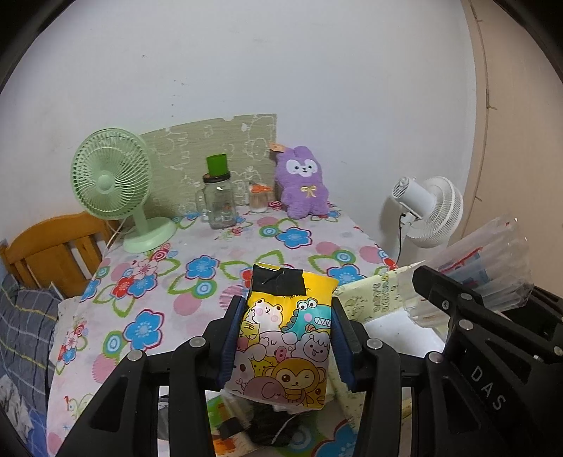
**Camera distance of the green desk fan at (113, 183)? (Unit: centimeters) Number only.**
33.3

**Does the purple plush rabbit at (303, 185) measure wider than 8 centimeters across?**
Yes

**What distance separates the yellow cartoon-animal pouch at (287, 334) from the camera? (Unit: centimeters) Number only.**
9.8

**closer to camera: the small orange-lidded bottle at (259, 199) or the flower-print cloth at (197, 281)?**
flower-print cloth

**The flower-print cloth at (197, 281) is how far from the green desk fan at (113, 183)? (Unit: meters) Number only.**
0.280

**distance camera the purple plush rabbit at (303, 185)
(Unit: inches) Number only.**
22.4

